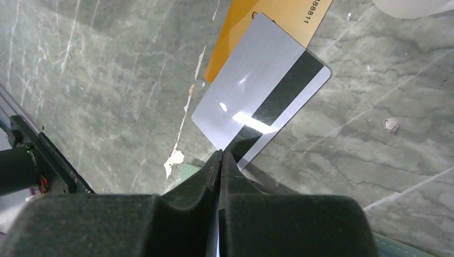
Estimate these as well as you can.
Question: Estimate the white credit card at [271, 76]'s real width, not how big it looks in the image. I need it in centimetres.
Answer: 5.4 cm

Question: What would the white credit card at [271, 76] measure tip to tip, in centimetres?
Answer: 8.6 cm

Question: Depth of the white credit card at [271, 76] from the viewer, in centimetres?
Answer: 13.3 cm

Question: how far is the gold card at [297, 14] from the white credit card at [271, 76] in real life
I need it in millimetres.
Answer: 34 mm

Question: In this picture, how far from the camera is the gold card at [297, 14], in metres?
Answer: 0.119 m

